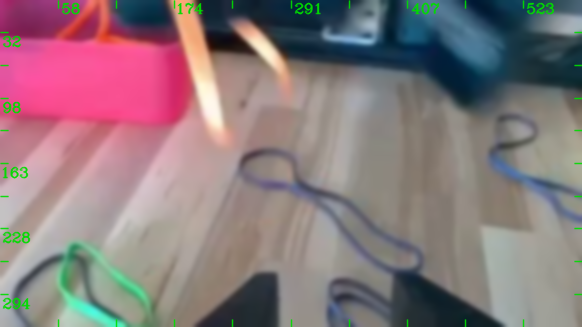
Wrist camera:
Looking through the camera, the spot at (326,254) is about 322 mm away.
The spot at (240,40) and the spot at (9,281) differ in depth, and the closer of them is the spot at (9,281).
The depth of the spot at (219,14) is 196 mm.
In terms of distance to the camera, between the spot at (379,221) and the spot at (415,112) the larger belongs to the spot at (415,112).
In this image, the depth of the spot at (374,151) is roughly 408 mm.
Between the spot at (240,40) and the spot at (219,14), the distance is 338 mm.
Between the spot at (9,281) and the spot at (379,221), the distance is 216 mm.
